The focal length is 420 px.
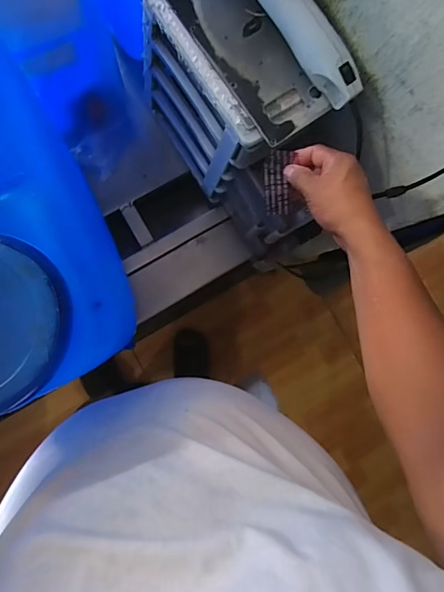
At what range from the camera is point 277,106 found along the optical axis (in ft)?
1.585

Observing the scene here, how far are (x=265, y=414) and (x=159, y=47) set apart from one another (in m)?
0.462

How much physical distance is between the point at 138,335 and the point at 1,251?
3.647 ft

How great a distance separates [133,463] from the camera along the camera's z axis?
0.304 metres

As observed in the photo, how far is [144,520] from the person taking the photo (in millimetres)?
267

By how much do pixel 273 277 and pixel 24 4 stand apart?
1.047 metres

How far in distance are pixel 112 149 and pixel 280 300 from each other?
0.824 m

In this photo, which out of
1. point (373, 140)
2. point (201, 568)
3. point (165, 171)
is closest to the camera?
point (201, 568)

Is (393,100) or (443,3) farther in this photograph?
(393,100)

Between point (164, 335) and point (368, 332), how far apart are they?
1.034 metres

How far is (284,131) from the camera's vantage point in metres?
0.478

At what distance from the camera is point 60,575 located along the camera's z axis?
0.813ft

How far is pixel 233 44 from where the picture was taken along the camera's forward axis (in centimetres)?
47.6

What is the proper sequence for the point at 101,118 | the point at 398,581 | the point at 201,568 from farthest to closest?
the point at 101,118 > the point at 201,568 > the point at 398,581

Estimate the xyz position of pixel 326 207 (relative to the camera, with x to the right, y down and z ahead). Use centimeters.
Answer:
(10.6, -9.0, 43.1)

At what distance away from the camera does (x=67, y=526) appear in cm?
27.6

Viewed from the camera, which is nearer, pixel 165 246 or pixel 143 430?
pixel 143 430

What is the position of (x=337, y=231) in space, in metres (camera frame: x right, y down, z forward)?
(0.116, -0.065, 0.429)

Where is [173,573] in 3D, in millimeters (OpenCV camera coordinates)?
(-27, 151, 236)

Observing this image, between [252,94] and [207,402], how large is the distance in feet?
1.128

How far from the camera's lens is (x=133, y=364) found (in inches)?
53.80

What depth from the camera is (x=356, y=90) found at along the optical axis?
1.517 ft

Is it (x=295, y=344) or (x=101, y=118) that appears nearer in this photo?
(x=101, y=118)
